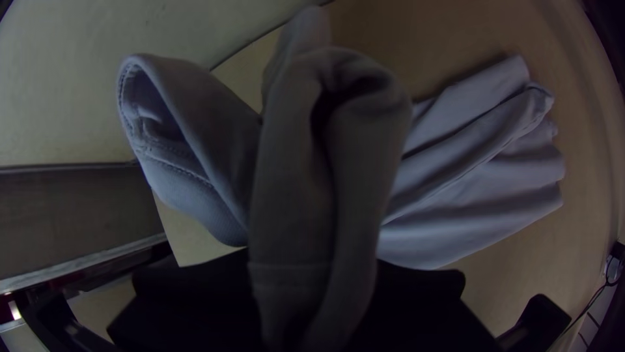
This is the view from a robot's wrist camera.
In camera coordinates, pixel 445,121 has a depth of one hundred ninety-seven millimetres.
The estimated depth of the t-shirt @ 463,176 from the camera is one hundred ninety-seven millimetres.
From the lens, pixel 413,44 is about two hundred fourteen millimetres away.
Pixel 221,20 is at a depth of two hundred twenty-eight millimetres.
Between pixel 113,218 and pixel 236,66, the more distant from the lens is pixel 113,218.
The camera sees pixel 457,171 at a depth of one hundred ninety-seven millimetres.
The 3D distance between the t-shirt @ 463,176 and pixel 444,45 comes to one hundred sixty-four millimetres.
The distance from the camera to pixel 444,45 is one hundred ninety-nine millimetres.
